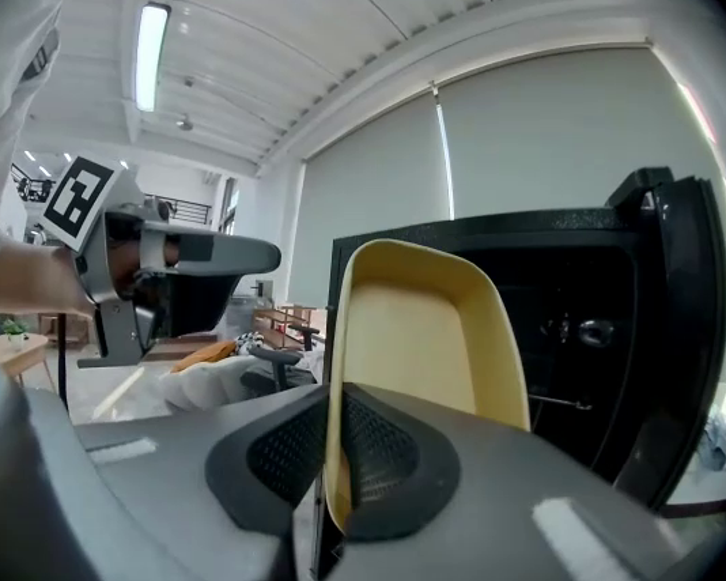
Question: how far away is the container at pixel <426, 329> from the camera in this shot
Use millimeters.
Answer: 163 millimeters from the camera.

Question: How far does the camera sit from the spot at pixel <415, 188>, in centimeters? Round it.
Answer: It's roughly 149 centimeters from the lens.

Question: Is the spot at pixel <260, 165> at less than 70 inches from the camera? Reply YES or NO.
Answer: NO

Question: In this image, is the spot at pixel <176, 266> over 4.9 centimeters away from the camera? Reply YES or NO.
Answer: YES

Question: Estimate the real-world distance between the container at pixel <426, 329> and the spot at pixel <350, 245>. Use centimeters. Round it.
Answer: Close to 21 centimeters.

